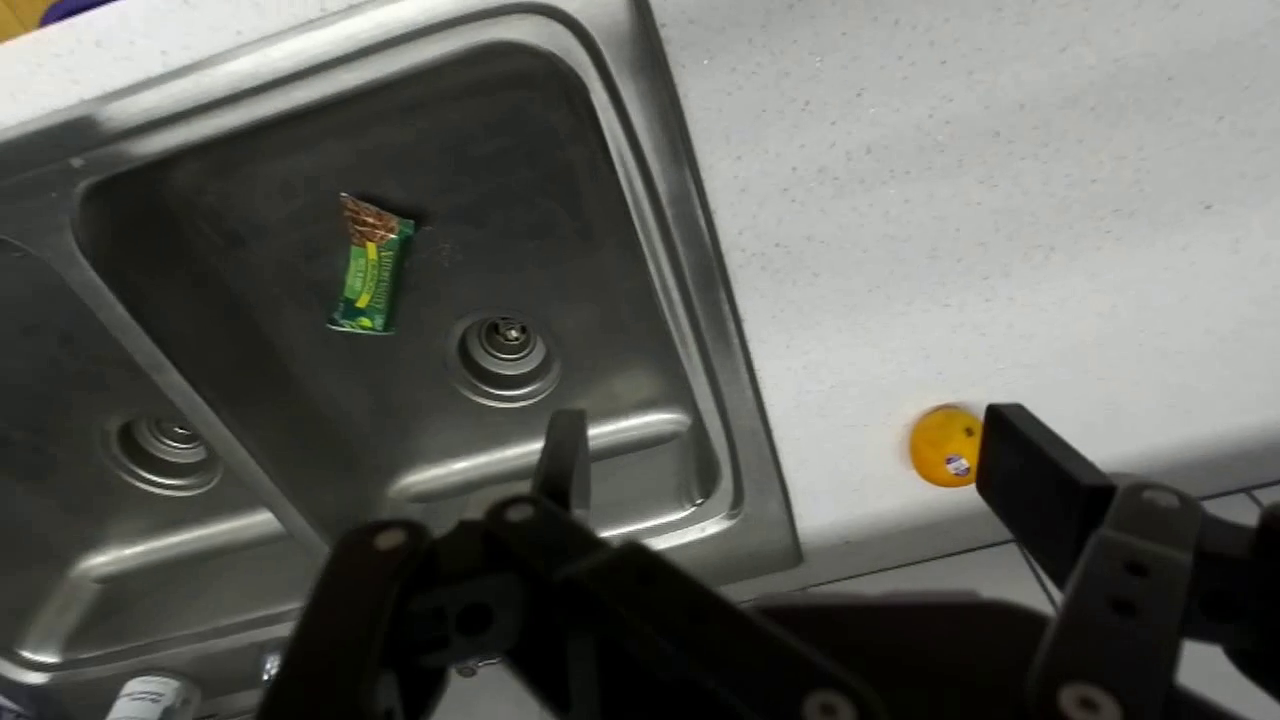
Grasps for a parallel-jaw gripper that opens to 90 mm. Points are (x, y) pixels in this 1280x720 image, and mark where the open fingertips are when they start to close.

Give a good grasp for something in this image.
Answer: [[339, 263], [411, 278]]

